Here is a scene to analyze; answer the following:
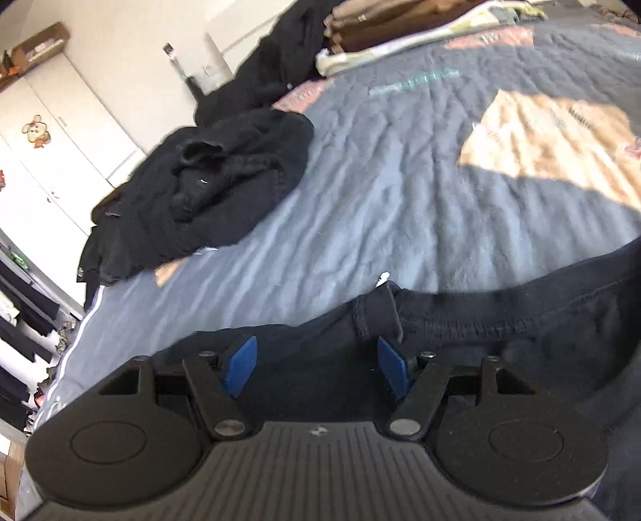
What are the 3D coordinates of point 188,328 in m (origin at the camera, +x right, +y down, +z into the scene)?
(-0.128, 0.058, 0.275)

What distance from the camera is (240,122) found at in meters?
0.295

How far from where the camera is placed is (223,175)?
317 mm

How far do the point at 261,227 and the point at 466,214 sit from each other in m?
0.218

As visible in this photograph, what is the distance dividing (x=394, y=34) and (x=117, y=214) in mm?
776

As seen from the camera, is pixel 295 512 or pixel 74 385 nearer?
pixel 295 512

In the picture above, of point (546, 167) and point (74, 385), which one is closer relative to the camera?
point (546, 167)

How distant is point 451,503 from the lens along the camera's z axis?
37mm

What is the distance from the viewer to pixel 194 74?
1.322m

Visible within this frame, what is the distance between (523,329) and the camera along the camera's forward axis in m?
0.107

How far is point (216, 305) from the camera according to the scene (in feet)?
0.903

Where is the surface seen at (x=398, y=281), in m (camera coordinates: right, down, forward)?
(0.053, 0.008, 0.191)

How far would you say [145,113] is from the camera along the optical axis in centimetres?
159.3

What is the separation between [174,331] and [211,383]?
0.245m

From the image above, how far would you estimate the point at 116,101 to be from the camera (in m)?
1.529

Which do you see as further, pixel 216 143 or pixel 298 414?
pixel 216 143

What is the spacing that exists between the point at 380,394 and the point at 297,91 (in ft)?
2.832
